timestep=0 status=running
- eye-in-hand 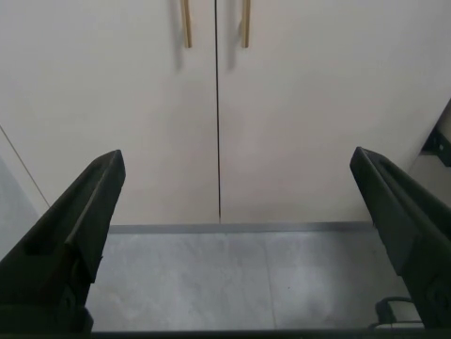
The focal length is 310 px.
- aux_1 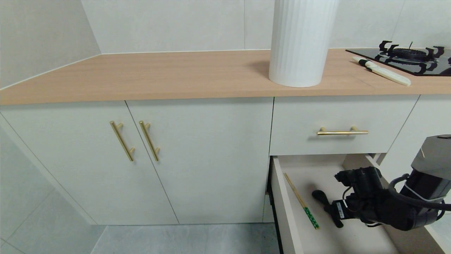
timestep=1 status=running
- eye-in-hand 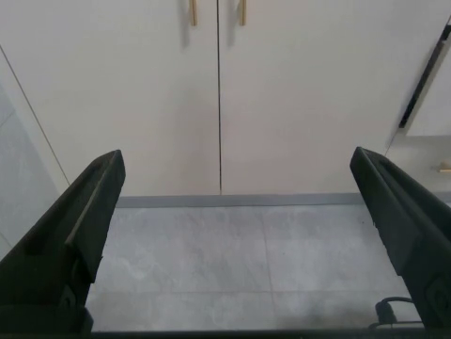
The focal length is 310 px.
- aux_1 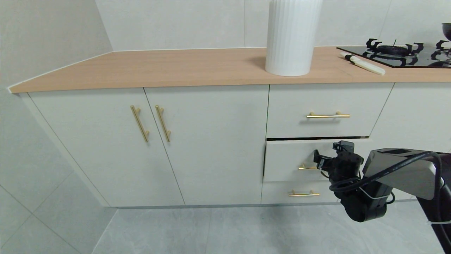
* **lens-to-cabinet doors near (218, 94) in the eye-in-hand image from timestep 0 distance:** 53.8 cm
